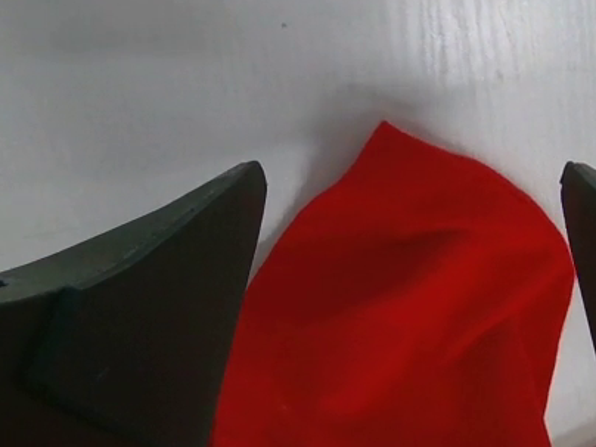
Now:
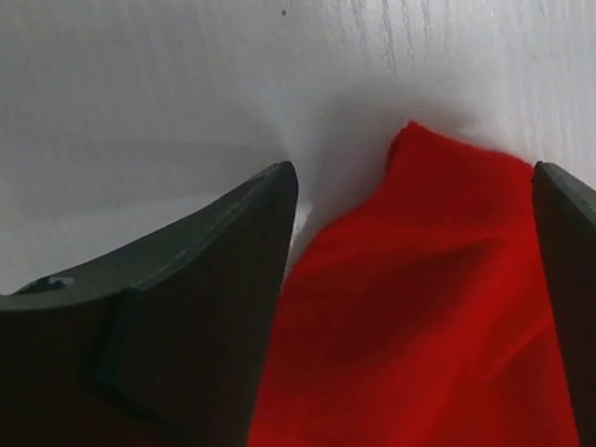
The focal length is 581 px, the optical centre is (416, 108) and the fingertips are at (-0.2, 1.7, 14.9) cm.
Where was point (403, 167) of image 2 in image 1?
[374, 159]
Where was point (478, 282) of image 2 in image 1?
[438, 266]
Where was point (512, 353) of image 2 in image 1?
[470, 337]
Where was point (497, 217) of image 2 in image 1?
[462, 210]
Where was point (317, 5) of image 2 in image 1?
[311, 21]
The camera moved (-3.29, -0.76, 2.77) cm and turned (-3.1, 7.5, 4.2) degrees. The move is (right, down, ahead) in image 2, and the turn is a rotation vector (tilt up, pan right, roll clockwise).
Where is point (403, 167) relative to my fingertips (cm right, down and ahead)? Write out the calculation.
Match in image 1: (374, 159)
Lens distortion: small
Corrected for the turn = (374, 159) rotated by (3.1, -7.5, -4.2) degrees = (299, 134)
Disparity in x = 299 - 403 = -104 px
Pixels from centre = 299 - 416 = -117 px
Depth = (focal length · move right - pixels from centre · move ahead) / disparity = (581 · (-3.29) - (-117) · 2.77) / (-104) = (-1911.49 - (-324.09)) / (-104) = -1587.4 / (-104) = 15.3 cm
Right of the camera = (x - centre x) · depth / focal length = (403 - 416) · 15.3 / 581 = -0.3 cm
Down from the camera = (y - centre y) · depth / focal length = (167 - 108) · 15.3 / 581 = 1.6 cm
Offset = (right, down, depth) - fingertips = (-0.3, 1.6, 15.3) - (-0.2, 1.7, 14.9) = (-0.1, -0.1, 0.4) cm
Would closing now pinch that exact spot? yes
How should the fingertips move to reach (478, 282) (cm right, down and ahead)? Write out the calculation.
Match in image 1: (438, 266)
Lens distortion: small
Corrected for the turn = (438, 266) rotated by (3.1, -7.5, -4.2) degrees = (372, 234)
Disparity in x = 372 - 478 = -106 px
Pixels from centre = 372 - 416 = -44 px
Depth = (focal length · move right - pixels from centre · move ahead) / disparity = (581 · (-3.29) - (-44) · 2.77) / (-106) = (-1911.49 - (-121.88)) / (-106) = -1789.61 / (-106) = 16.9 cm
Right of the camera = (x - centre x) · depth / focal length = (478 - 416) · 16.9 / 581 = 1.8 cm
Down from the camera = (y - centre y) · depth / focal length = (282 - 108) · 16.9 / 581 = 5.1 cm
Offset = (right, down, depth) - fingertips = (1.8, 5.1, 16.9) - (-0.2, 1.7, 14.9) = (2.0, 3.4, 2.0) cm
Would closing now pinch that exact spot? no
